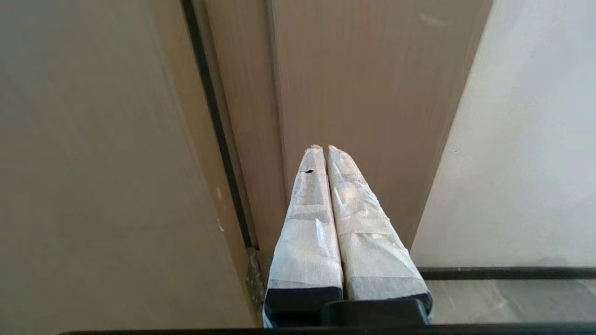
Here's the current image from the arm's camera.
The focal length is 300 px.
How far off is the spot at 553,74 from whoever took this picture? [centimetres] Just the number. 46.6
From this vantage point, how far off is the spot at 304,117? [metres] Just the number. 0.343
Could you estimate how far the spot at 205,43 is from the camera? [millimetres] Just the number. 307
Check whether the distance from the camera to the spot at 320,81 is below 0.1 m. No.
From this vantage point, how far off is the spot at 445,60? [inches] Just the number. 11.8
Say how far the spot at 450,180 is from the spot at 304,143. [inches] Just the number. 15.2
